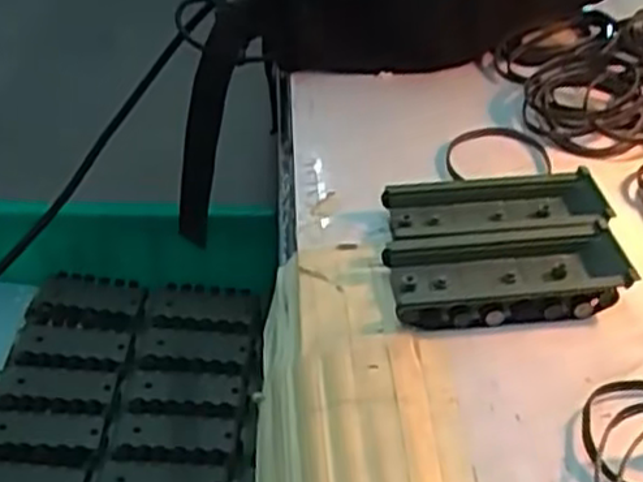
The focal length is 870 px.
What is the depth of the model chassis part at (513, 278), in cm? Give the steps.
Endpoints: (396, 313), (636, 270)
Actual size ≈ 10.6 cm
Size in the image = √((636 - 396)² + (313 - 270)²) = 244 px
Distance from the camera = focal length · actual size / size in the image = 870 · 10.6 / 244 = 37.8 cm
